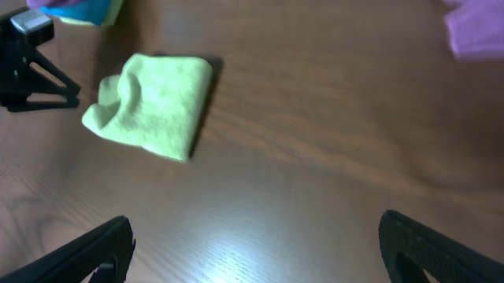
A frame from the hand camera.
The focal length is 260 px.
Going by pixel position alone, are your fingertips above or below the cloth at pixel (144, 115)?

below

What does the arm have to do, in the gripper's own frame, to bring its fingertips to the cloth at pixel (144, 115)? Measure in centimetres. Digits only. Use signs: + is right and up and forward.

-13.7, -3.6, 24.0

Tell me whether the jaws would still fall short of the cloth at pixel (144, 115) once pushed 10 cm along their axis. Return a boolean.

true

